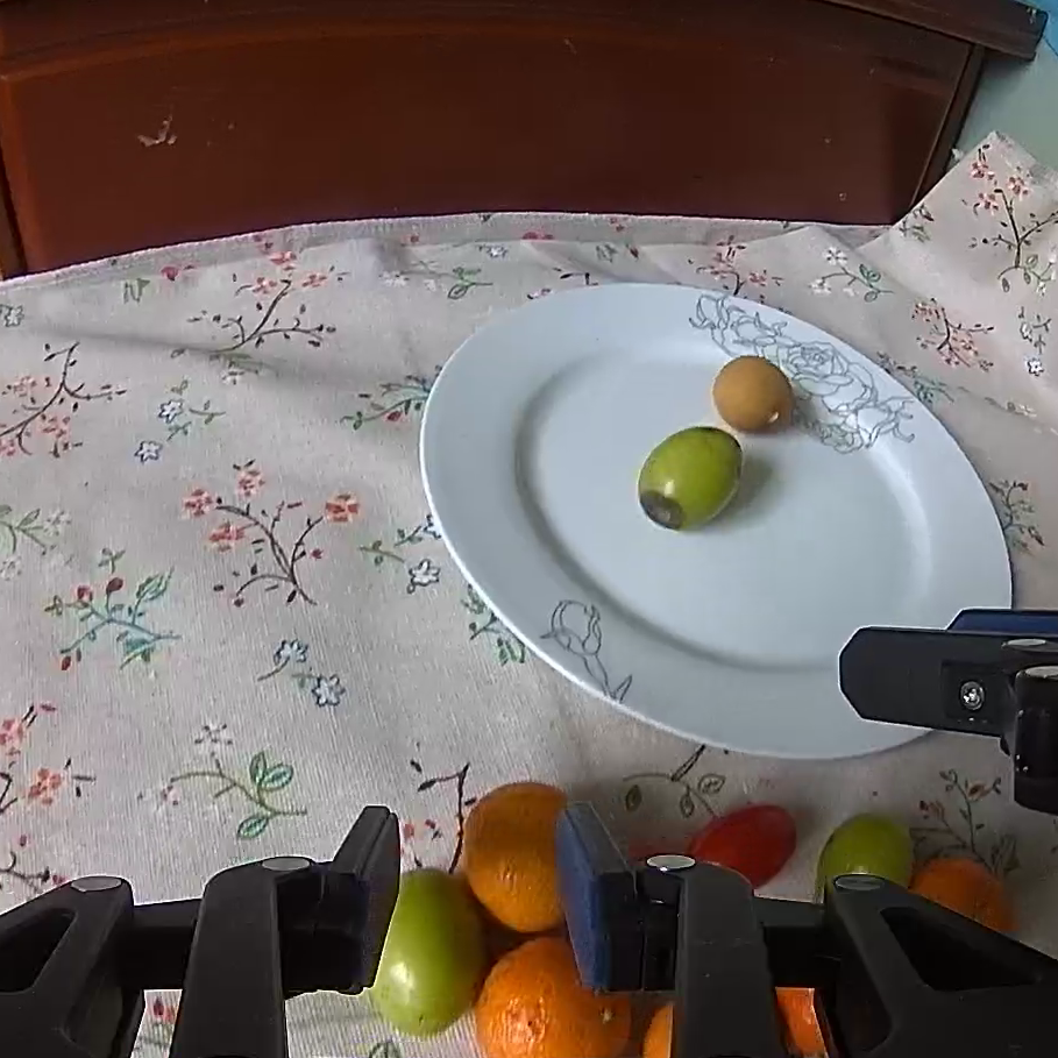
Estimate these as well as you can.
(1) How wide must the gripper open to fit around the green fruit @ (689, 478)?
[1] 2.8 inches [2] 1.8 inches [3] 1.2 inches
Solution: [3]
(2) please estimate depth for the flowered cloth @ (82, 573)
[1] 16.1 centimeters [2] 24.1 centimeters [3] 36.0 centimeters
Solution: [2]
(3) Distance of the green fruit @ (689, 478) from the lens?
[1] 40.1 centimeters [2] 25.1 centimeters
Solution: [2]
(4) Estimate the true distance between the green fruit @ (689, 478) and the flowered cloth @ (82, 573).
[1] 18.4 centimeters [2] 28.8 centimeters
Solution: [1]
